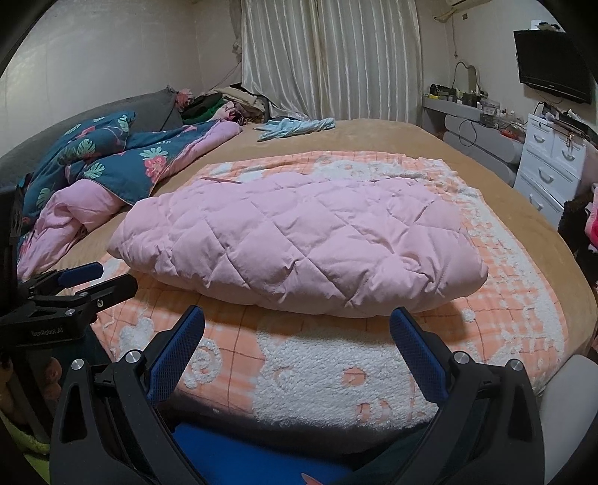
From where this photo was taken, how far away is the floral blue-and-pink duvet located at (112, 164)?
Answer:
65.5 cm
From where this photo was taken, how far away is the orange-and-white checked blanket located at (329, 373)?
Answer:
24.8 cm
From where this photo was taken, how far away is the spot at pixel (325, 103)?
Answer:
241.5 cm
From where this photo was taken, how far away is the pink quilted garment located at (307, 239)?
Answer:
31.8 cm
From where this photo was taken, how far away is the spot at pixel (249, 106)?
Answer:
208.3 cm
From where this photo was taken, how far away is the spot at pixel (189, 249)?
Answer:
32.4 cm
